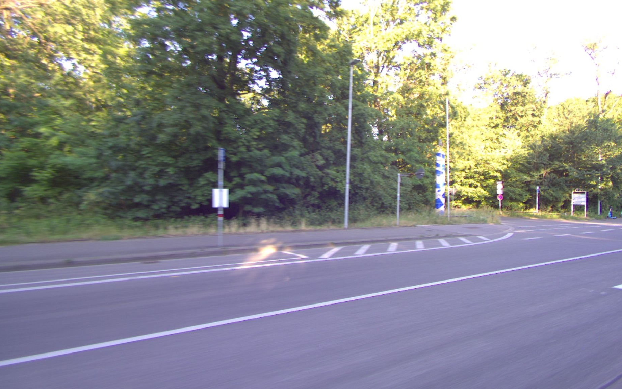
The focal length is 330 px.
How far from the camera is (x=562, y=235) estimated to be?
14161mm

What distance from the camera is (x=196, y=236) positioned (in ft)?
41.4

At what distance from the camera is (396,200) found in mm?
22846

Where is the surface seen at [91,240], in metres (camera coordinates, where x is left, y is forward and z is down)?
(7.23, 11.13, 1.45)

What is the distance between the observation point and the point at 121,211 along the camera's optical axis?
1439 centimetres

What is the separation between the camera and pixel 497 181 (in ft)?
115

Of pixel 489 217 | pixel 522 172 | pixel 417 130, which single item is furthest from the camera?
pixel 522 172

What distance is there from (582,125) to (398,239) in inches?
1240

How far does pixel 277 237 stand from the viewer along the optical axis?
1273 centimetres

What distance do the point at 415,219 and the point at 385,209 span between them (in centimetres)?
296

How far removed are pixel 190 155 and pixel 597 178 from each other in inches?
1371

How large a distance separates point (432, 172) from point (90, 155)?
900 inches

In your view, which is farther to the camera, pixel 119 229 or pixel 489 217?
pixel 489 217

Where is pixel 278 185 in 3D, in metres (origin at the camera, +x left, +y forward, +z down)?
(1.63, 16.69, -0.43)

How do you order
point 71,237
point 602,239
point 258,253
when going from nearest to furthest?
point 258,253 → point 71,237 → point 602,239

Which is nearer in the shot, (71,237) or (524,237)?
(71,237)

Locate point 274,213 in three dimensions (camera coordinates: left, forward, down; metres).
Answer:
(1.96, 17.75, 0.95)

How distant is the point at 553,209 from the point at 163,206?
1341 inches

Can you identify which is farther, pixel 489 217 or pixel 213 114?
pixel 489 217

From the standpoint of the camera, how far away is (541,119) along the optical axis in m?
43.3

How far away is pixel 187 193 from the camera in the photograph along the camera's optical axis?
49.7ft

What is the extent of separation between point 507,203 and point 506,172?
3366 millimetres

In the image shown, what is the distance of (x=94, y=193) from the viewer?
13.1 m
